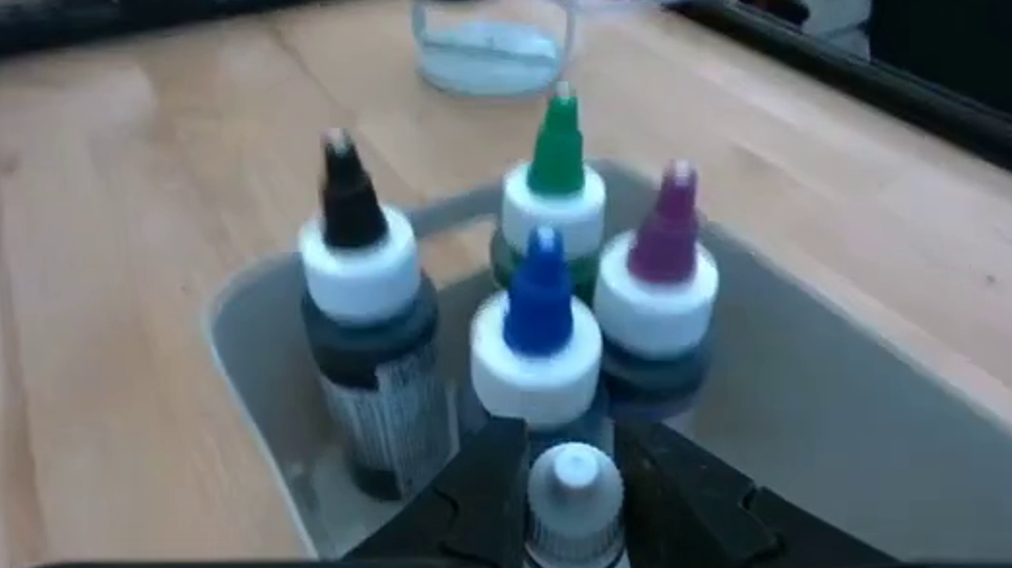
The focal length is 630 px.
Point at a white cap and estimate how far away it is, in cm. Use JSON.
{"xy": [361, 280], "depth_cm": 14.3}
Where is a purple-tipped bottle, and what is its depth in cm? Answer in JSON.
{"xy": [654, 295], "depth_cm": 13.6}
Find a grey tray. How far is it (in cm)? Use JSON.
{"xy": [826, 417], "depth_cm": 17.2}
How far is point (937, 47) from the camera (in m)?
2.100
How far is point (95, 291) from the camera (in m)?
0.277
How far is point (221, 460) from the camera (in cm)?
21.8
